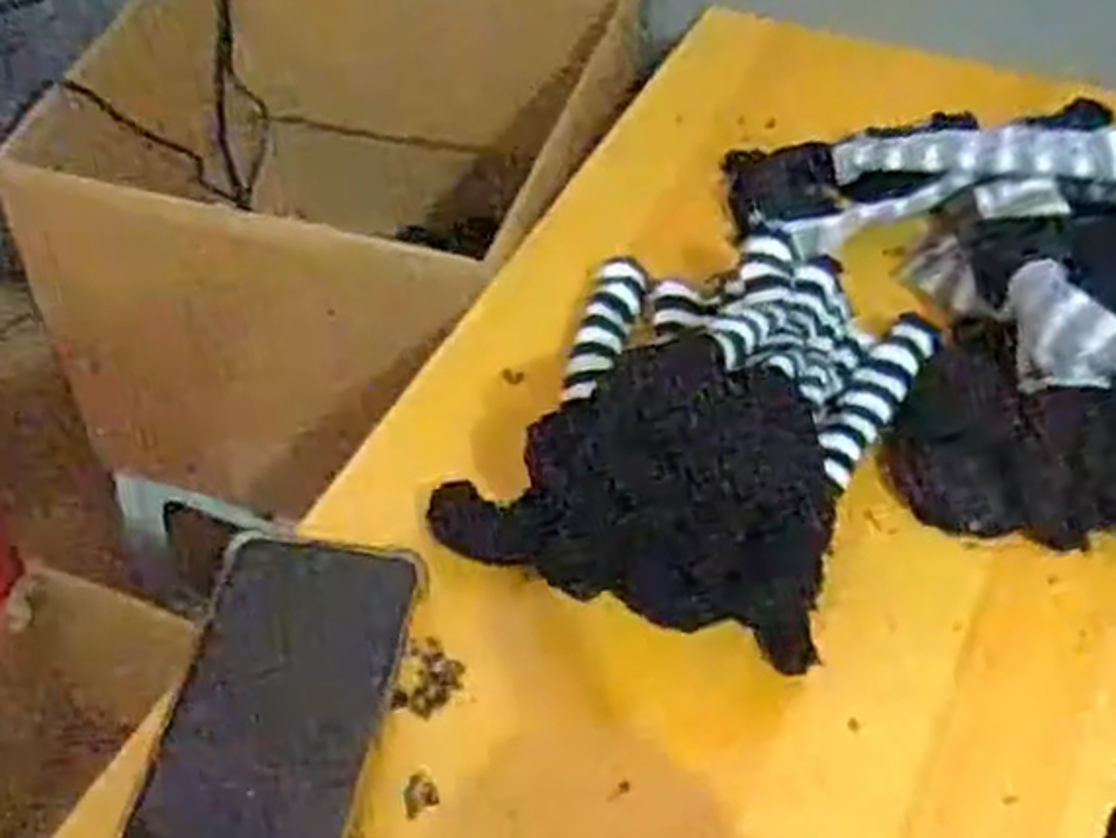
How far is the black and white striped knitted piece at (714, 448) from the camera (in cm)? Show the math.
Edge pixels: (779, 228), (630, 610)
Real size ≈ 16.4 cm
Apparent size = √((779 - 630)² + (610 - 228)²) = 410 px
Focal length ≈ 1340 px
Distance = focal length · real size / apparent size = 1340 · 16.4 / 410 = 53.6 cm
